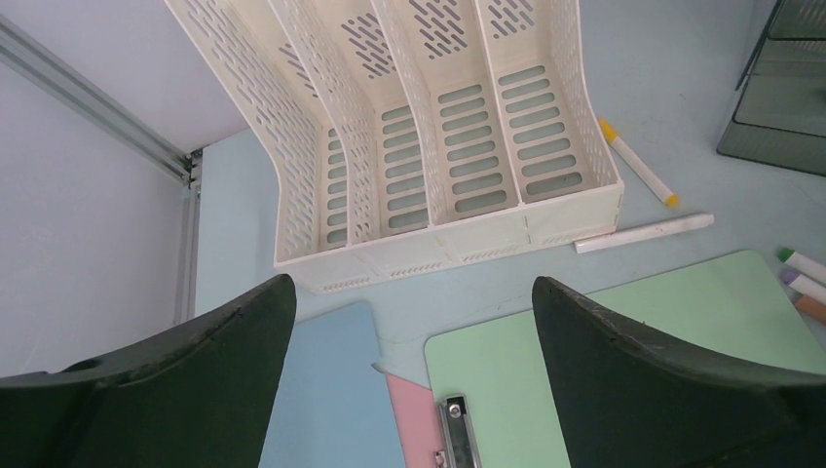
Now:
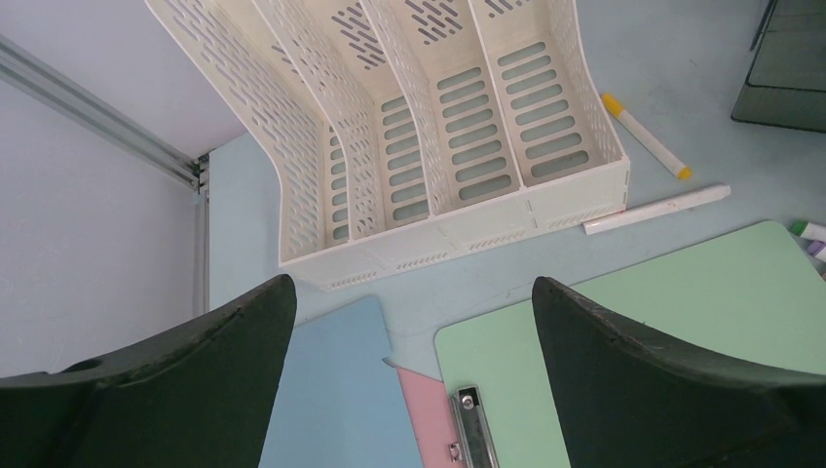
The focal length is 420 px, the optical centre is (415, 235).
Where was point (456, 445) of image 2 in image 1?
[441, 452]
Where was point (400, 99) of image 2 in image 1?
[402, 110]
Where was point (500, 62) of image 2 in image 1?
[500, 82]
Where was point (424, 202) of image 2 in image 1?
[421, 211]
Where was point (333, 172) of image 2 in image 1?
[330, 176]
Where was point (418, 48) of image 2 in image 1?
[422, 61]
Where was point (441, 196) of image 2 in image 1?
[439, 207]
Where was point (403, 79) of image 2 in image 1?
[409, 90]
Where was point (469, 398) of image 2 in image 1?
[456, 406]
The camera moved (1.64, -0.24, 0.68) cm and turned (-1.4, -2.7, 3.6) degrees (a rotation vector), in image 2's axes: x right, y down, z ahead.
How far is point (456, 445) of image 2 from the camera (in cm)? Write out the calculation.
Same point in image 1: (441, 452)
Lens distortion: small
With the camera's turn undone = (441, 452) rotated by (1.4, 2.7, -3.6) degrees = (474, 438)
Disparity in x = 474 - 456 = 18 px
Pixels from centre = 474 - 415 = 59 px
Depth = (focal length · move right - pixels from centre · move ahead) / disparity = (420 · 1.64 - 59 · 0.68) / 18 = (688.8 - 40.12) / 18 = 648.68 / 18 = 36.0 cm
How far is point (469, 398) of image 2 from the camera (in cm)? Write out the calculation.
Same point in image 1: (456, 406)
Lens distortion: small
With the camera's turn undone = (456, 406) rotated by (1.4, 2.7, -3.6) degrees = (486, 392)
Disparity in x = 486 - 469 = 17 px
Pixels from centre = 486 - 415 = 71 px
Depth = (focal length · move right - pixels from centre · move ahead) / disparity = (420 · 1.64 - 71 · 0.68) / 17 = (688.8 - 48.28) / 17 = 640.52 / 17 = 37.7 cm
